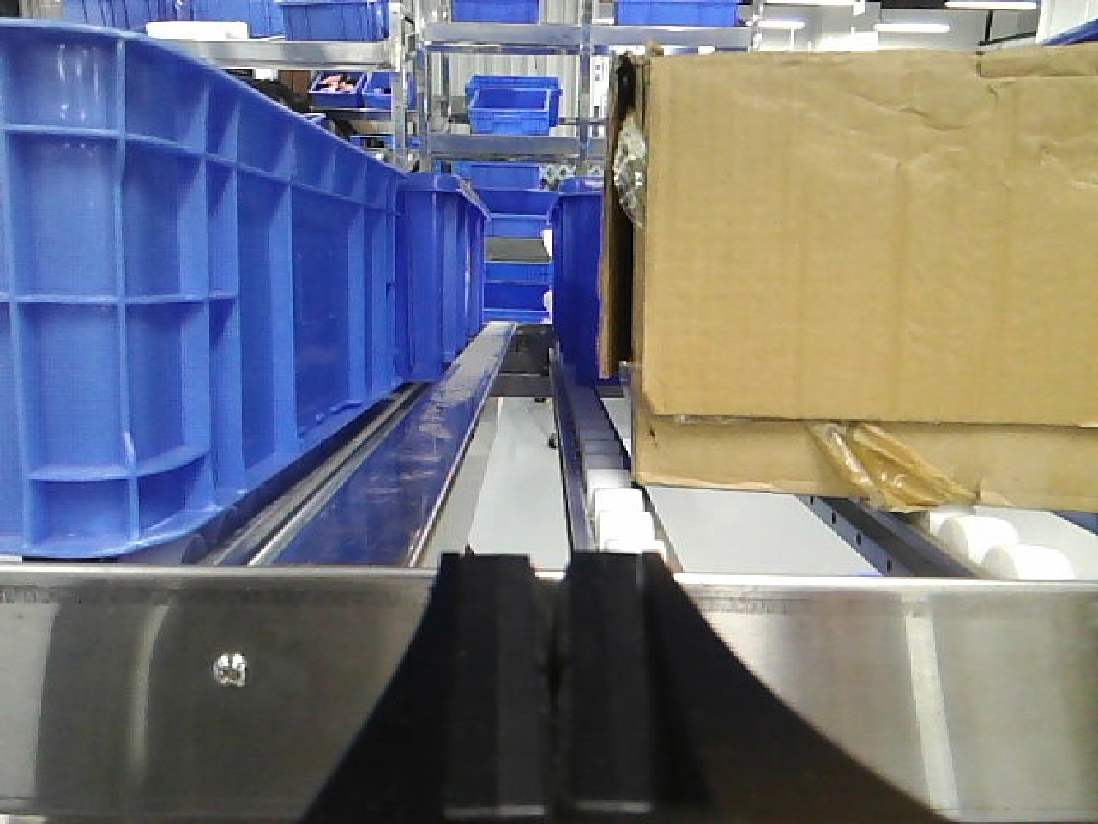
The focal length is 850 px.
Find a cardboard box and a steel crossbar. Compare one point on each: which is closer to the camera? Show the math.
Cardboard box: at (858, 258), depth ≈ 36.7 cm
Steel crossbar: at (208, 689), depth ≈ 22.9 cm
Compare the depths: 22.9 < 36.7
Closer to the camera: steel crossbar
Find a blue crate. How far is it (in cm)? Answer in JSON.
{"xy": [174, 292], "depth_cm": 29.0}
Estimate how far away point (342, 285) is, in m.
0.498
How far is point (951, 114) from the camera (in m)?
0.358
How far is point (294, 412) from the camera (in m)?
0.394
